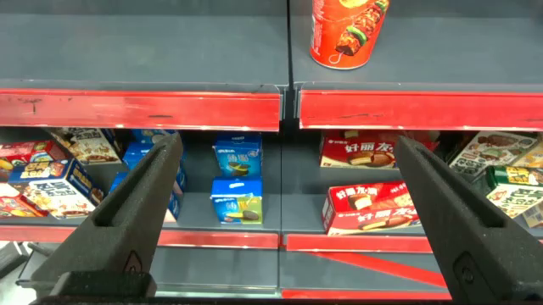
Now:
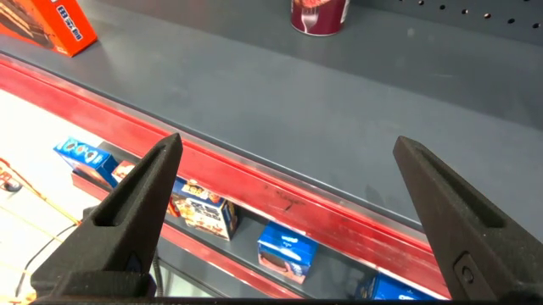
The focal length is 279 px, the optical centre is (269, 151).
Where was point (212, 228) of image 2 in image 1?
[77, 207]
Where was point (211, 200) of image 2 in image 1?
[54, 175]
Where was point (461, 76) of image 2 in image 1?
out of view
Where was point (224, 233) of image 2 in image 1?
[90, 208]
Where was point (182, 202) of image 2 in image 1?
[29, 190]
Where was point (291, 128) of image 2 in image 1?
[37, 59]
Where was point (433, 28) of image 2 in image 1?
out of view
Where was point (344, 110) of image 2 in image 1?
[90, 37]
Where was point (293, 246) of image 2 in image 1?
hidden
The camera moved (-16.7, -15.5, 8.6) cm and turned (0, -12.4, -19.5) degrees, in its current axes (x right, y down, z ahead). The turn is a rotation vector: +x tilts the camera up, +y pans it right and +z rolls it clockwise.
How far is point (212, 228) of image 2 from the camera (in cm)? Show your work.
In image 1: (77, 207)
Lens distortion: small
Without the rotation = (77, 207) rotated by (0, 12.4, 19.5) degrees = (148, 150)
Parallax in y = 150 - 228 = -78 px
Pixels from centre = 150 - 151 = -1 px
Depth = (focal length × move down - pixels from centre × move ahead) / parallax = (279 × (-15.5) - (-1) × 8.6) / (-78) = (-4324.5 - (-8.6)) / (-78) = -4315.9 / (-78) = 55.3 cm
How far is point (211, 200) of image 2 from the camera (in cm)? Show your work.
In image 1: (54, 175)
Lens distortion: small
Without the rotation = (54, 175) rotated by (0, 12.4, 19.5) degrees = (140, 117)
Parallax in y = 117 - 200 = -83 px
Pixels from centre = 117 - 151 = -34 px
Depth = (focal length × move down - pixels from centre × move ahead) / parallax = (279 × (-15.5) - (-34) × 8.6) / (-83) = (-4324.5 - (-292.4)) / (-83) = -4032.1 / (-83) = 48.6 cm
